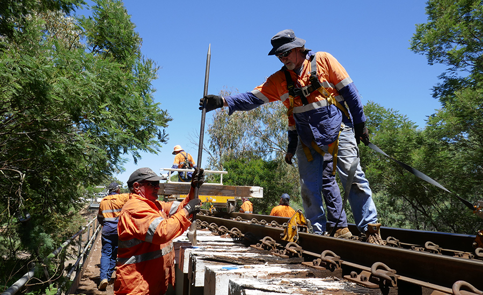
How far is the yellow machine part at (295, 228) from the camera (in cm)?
313.1
